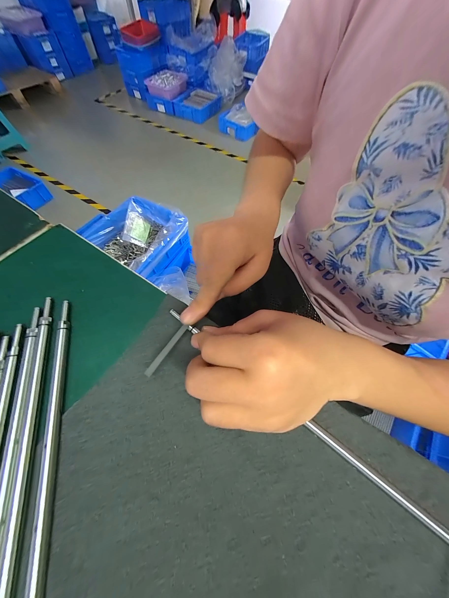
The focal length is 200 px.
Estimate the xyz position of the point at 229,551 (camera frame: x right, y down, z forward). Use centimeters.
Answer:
(0.3, 15.0, 11.7)

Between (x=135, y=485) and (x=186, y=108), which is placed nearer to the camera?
(x=135, y=485)

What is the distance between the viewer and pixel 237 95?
1823mm

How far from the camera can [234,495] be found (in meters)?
0.127

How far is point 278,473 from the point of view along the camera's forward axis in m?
0.134

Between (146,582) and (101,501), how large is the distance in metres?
0.048

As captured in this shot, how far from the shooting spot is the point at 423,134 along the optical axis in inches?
4.77

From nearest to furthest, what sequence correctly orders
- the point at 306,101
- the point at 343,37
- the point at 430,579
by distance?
1. the point at 430,579
2. the point at 343,37
3. the point at 306,101

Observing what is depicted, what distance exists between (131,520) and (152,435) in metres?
0.043

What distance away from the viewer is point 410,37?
11.7cm

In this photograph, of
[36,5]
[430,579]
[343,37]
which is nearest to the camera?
[430,579]

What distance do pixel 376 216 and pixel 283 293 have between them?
171 mm

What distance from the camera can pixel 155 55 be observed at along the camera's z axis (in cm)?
159.6

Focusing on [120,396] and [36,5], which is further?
[36,5]

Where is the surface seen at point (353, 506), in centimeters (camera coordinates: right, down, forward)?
(8.4, 13.6, 12.8)

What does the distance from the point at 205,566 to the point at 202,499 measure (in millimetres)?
29

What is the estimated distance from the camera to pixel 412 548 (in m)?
0.119

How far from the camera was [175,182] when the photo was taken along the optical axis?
66.29 inches

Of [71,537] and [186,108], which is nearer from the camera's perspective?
[71,537]

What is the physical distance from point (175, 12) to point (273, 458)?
286.8 cm

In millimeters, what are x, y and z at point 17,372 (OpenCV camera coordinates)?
(-155, 55, 147)

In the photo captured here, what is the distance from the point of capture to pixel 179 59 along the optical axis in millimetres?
1676

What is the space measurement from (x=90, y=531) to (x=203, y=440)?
0.257 feet
